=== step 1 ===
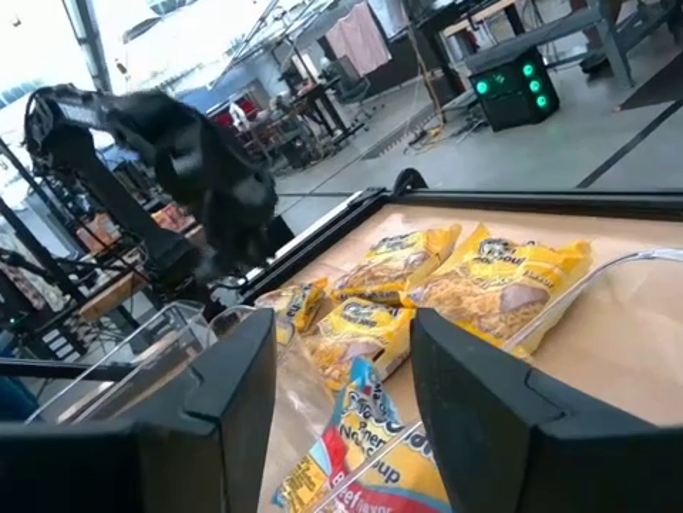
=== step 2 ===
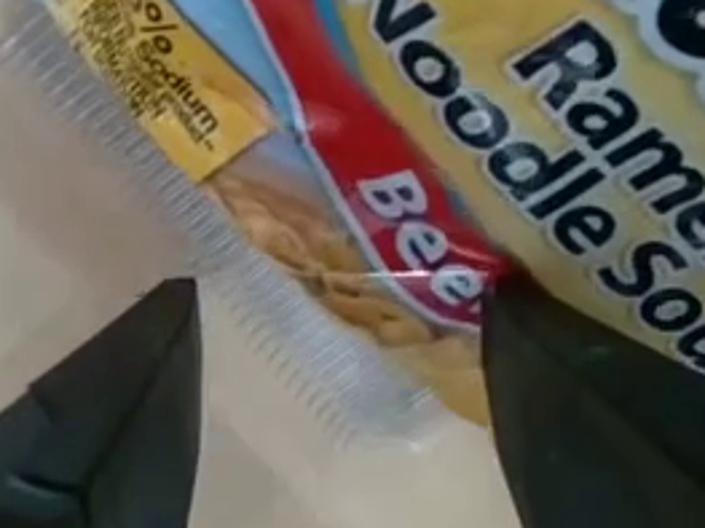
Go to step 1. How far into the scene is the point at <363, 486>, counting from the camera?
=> approximately 0.26 meters
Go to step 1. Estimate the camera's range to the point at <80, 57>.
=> approximately 4.42 meters
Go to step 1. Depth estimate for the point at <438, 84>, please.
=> approximately 4.63 meters
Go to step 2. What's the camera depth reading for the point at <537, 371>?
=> approximately 0.09 meters
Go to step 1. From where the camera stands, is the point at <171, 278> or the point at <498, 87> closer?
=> the point at <171, 278>
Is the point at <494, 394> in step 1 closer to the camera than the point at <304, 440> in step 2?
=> yes
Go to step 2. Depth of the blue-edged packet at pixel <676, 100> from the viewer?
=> approximately 0.08 meters
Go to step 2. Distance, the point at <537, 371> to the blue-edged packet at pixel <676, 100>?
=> approximately 0.03 meters
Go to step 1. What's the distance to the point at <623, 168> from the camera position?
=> approximately 2.21 meters
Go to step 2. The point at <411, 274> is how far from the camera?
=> approximately 0.10 meters
